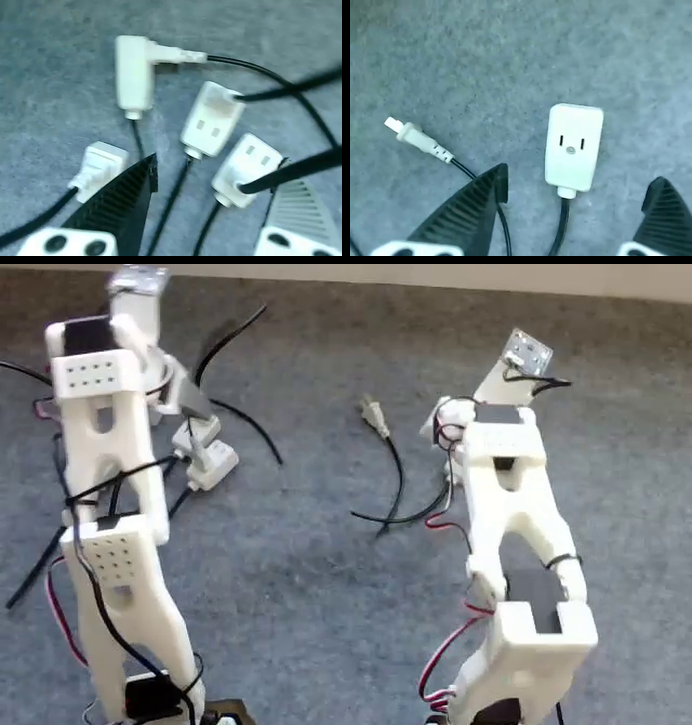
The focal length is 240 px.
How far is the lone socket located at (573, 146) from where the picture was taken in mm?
137mm
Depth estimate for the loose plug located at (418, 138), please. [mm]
172mm
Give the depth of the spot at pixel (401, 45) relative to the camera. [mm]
187mm
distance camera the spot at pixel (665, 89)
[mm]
144mm
